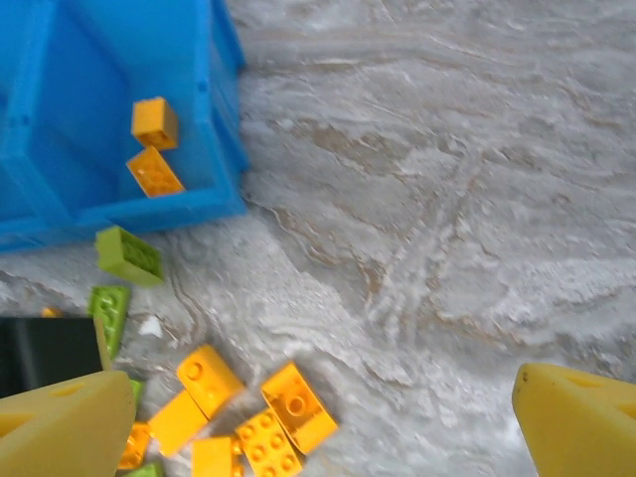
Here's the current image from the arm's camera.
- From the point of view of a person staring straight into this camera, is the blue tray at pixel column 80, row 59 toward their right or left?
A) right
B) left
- A
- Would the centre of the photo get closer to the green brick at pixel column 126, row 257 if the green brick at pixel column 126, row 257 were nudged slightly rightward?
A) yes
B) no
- A
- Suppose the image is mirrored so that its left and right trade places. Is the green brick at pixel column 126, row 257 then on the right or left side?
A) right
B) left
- A
